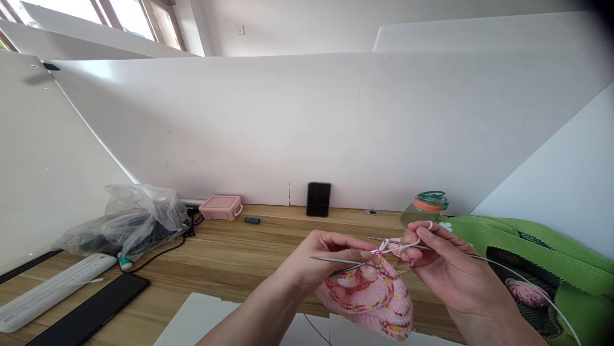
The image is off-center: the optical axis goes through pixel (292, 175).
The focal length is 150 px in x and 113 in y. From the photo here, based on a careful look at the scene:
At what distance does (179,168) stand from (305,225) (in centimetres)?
72.7

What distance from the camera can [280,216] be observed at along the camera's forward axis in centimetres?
55.8

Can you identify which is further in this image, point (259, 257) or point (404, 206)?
point (404, 206)

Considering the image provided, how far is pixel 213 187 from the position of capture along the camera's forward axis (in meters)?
0.70

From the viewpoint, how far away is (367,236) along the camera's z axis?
1.463 feet

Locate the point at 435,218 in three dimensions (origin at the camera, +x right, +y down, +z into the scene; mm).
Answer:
(423, 171, 450)

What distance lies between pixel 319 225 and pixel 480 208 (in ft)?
1.77

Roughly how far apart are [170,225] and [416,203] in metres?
0.71

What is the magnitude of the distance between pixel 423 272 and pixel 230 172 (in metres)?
0.81

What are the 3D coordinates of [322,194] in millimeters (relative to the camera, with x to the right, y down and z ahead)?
(102, 89, 521)

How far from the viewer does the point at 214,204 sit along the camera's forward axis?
0.52 m

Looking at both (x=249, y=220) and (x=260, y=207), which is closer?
(x=249, y=220)

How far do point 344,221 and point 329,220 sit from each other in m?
0.05

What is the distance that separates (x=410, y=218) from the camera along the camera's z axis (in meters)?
0.48

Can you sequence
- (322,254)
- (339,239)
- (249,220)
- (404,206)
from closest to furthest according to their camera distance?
1. (322,254)
2. (339,239)
3. (249,220)
4. (404,206)

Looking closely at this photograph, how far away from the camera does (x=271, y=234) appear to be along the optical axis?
0.47 m

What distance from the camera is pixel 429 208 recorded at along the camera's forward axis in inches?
17.42

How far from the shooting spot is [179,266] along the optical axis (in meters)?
0.38

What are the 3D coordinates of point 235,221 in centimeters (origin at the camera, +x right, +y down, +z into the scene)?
(-20.0, 21.5, 53.0)

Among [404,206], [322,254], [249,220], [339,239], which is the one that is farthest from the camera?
[404,206]

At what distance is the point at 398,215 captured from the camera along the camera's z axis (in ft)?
1.78

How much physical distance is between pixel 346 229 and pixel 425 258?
286 millimetres
